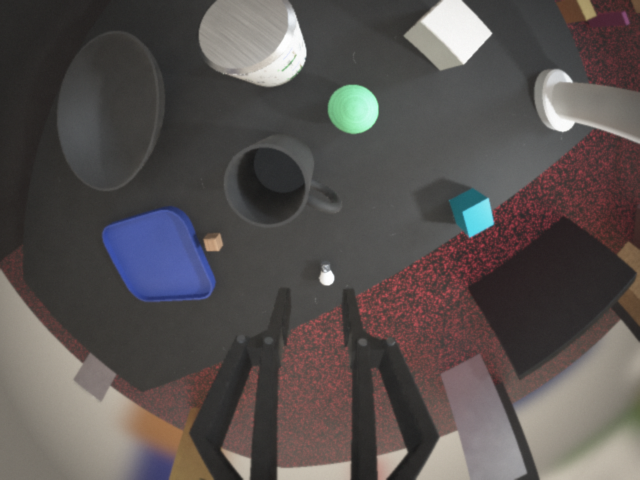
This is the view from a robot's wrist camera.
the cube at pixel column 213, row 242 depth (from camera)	31.3 cm
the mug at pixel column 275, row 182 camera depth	29.0 cm
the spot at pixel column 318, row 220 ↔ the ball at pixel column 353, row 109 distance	14.7 cm
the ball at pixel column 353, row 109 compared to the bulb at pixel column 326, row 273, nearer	The ball
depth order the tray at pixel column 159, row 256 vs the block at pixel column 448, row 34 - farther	The tray
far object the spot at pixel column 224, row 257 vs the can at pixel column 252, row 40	The spot at pixel column 224, row 257
